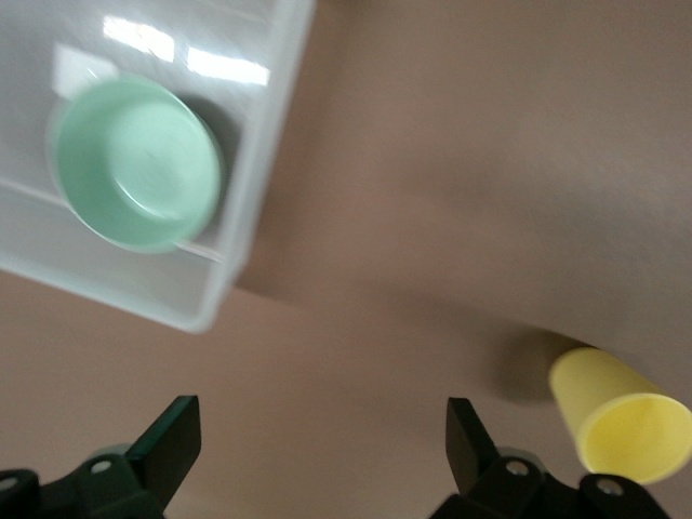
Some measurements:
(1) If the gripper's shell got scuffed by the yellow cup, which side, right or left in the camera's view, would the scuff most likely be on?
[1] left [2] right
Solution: 2
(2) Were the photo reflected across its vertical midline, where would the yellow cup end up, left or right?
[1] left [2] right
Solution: 1
